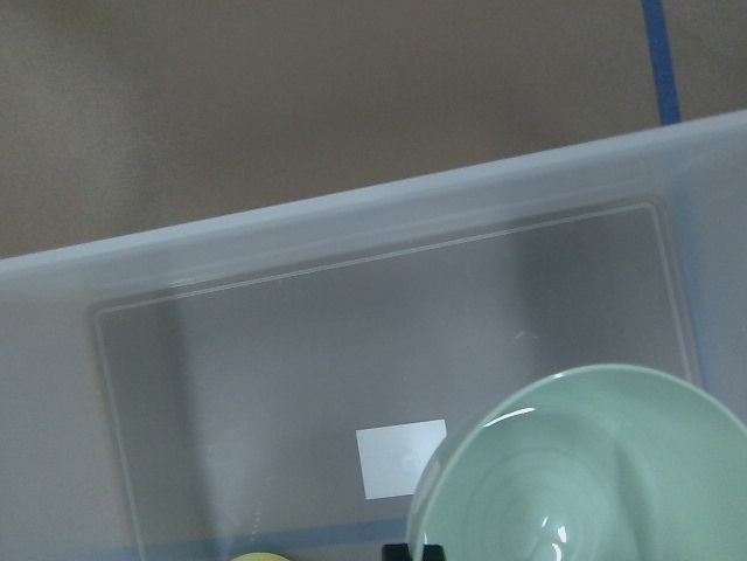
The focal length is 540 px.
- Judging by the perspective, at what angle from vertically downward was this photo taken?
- 4°
